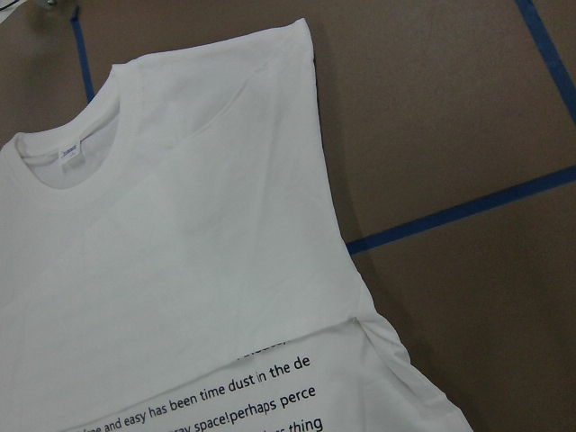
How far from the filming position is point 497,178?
0.30 metres

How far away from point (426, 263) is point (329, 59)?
0.617 feet

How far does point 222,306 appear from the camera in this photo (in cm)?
35.8

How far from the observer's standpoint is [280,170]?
355 millimetres

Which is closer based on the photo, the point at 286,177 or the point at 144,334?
the point at 286,177

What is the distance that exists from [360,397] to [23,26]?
1.806ft

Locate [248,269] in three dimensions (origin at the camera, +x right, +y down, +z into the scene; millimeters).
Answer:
(-34, 47, 353)

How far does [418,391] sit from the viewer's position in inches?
11.55

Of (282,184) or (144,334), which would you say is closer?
(282,184)

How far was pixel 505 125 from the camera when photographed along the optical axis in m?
0.30

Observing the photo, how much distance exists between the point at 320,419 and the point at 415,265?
13.8cm

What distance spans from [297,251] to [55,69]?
1.173ft

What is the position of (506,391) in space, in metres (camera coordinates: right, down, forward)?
(0.147, 0.120, 0.282)

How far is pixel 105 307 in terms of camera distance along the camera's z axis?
0.40 metres

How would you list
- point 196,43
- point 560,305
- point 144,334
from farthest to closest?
1. point 196,43
2. point 144,334
3. point 560,305

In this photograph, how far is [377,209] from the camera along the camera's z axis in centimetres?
32.7

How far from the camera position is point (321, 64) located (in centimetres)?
35.9

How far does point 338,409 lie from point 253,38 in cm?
32.5

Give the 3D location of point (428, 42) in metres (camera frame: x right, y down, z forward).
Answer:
(0.111, -0.136, 0.329)

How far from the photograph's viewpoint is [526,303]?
0.933 ft

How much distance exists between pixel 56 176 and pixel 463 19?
1.379ft

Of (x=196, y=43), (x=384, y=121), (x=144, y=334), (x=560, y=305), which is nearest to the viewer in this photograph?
(x=560, y=305)

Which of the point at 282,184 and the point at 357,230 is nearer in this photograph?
the point at 357,230
